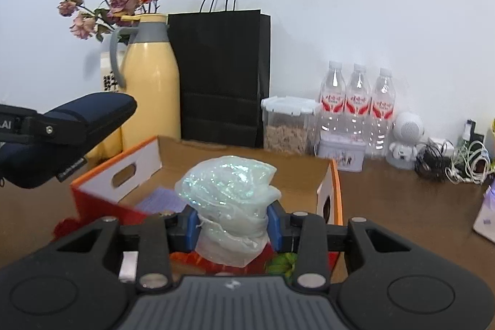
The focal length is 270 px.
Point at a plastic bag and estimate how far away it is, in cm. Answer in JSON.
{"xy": [230, 191], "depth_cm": 12.9}
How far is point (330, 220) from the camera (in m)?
0.297
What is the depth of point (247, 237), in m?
0.127
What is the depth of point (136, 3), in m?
0.560
